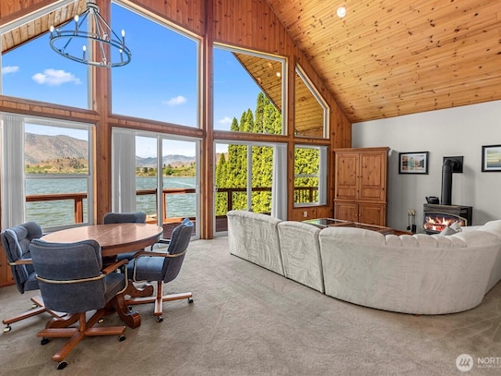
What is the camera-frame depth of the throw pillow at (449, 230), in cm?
310.5
